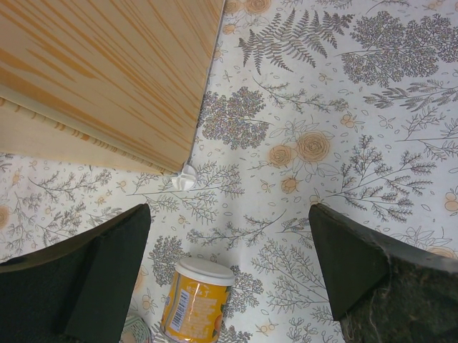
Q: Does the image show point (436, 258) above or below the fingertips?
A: In the image, point (436, 258) is below the fingertips.
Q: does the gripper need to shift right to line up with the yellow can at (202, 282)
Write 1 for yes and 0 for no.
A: 0
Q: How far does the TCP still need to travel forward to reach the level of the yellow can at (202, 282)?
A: Something like 1.4 cm.
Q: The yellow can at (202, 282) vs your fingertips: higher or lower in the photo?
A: The yellow can at (202, 282) is lower in the photo.
